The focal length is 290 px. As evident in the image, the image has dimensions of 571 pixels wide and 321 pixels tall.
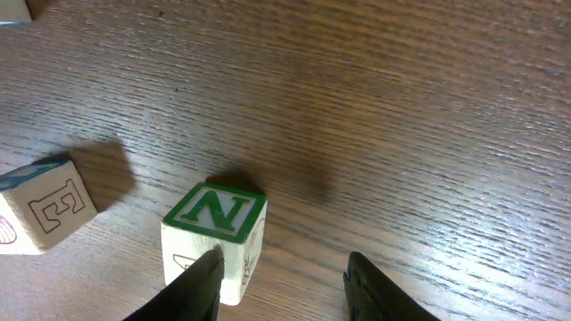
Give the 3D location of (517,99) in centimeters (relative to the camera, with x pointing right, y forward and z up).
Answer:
(6.8, 8.4, 1.8)

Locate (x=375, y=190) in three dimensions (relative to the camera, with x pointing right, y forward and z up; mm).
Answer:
(33, 105, -11)

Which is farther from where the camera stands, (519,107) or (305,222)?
(305,222)

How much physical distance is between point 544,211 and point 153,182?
14.7 cm

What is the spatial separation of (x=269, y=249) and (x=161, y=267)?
0.064 m

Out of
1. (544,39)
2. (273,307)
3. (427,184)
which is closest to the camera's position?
(544,39)

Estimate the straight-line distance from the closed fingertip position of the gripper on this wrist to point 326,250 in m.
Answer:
0.032

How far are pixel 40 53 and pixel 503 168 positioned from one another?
0.574 feet

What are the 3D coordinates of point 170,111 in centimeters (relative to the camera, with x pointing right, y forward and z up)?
(-4.3, 11.2, 1.8)

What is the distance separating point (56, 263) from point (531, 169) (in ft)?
0.774

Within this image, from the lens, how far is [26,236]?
0.378 ft

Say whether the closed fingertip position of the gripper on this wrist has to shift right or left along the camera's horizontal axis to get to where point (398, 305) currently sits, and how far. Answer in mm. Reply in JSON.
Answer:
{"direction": "right", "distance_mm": 25}

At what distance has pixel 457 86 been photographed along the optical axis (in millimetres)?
86

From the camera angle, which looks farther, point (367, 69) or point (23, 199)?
point (23, 199)

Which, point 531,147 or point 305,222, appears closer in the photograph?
point 531,147

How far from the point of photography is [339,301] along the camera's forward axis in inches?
5.17

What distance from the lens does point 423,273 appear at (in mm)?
115

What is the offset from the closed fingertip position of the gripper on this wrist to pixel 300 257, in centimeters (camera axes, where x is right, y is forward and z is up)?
(0.8, 3.1, -0.8)

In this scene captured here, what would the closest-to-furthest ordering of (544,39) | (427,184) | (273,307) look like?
(544,39), (427,184), (273,307)

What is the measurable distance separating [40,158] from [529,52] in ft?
0.643

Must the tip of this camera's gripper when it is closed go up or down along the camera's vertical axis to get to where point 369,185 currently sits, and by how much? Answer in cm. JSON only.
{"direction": "up", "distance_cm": 2.6}

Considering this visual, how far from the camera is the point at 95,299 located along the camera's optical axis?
0.582ft

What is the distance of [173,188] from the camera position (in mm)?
127

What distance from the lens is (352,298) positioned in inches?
3.41

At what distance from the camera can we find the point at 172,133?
115 millimetres

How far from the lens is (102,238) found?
152mm

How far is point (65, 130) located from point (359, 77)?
4.99 inches
